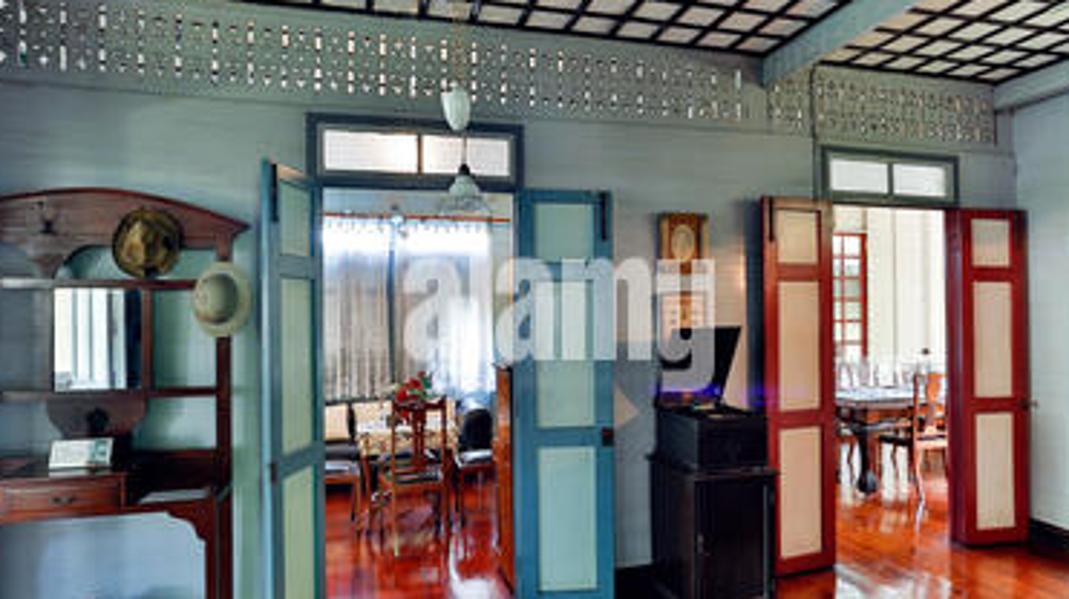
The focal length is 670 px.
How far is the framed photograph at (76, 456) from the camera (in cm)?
310.7
